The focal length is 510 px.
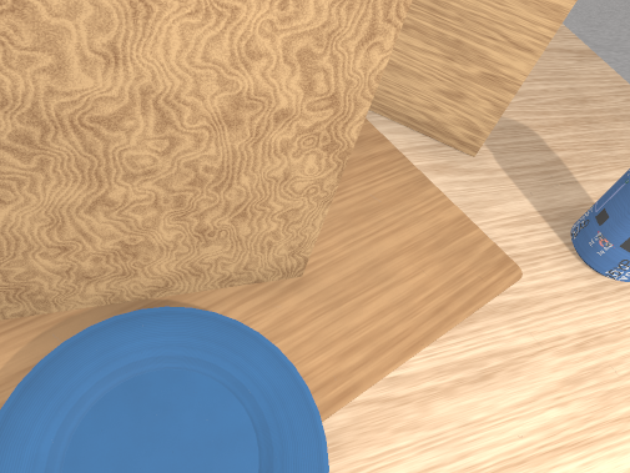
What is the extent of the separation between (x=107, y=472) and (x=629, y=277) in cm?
51.3

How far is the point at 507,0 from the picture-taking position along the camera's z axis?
0.48 m

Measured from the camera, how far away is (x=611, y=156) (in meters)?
0.70

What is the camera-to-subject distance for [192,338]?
378 mm

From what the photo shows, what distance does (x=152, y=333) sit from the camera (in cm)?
37.2

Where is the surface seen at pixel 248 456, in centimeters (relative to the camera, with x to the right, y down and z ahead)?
(-4.5, 14.8, 34.5)

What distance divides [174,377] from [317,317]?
12.6 centimetres

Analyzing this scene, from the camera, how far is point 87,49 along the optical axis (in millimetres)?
220

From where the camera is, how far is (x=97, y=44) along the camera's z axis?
0.721 feet

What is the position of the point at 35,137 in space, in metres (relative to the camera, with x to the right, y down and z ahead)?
(-0.141, -0.050, 0.249)

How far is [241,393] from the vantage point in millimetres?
368

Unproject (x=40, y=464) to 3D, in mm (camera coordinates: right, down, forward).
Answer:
(-167, 139, 308)

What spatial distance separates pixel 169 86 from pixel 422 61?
38.0 centimetres

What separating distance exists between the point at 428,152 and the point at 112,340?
0.41 meters

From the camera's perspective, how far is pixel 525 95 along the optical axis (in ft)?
2.44

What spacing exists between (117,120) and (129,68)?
32mm

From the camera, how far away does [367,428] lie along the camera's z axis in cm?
38.3
